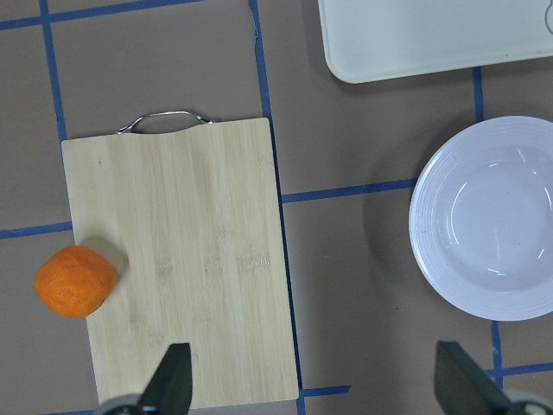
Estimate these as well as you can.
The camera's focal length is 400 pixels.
TCP correction for the plate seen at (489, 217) = Right 226mm, up 14mm
forward reach from fingertips to the orange = 250mm
the orange side relative to gripper (left/right) = Left
